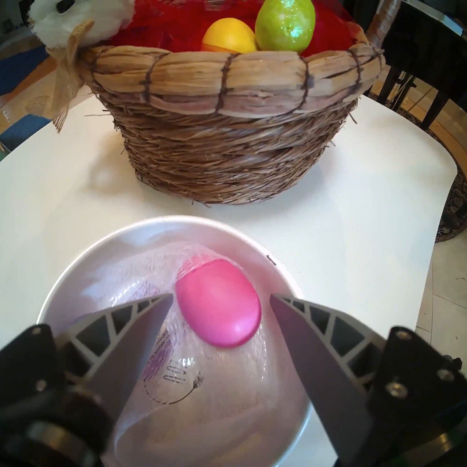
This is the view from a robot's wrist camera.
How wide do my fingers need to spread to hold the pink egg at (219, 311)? 4.3 cm or so.
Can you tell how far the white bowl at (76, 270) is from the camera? The white bowl at (76, 270) sits about 12.1 cm away.
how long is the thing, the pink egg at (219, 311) It measures roughly 6.2 cm.
